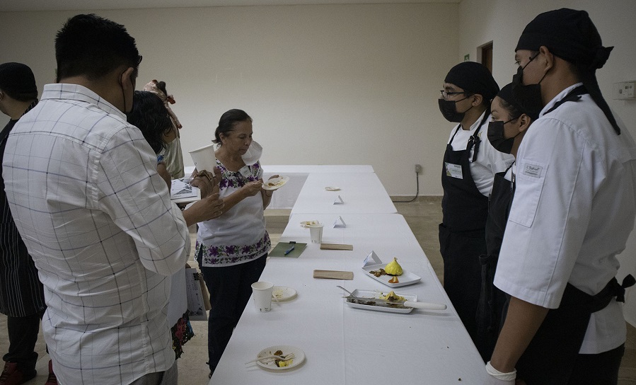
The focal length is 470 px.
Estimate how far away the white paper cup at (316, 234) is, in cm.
256.8
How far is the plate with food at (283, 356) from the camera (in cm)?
135.6
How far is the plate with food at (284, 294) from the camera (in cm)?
181.9
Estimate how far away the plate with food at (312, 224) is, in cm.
291.8
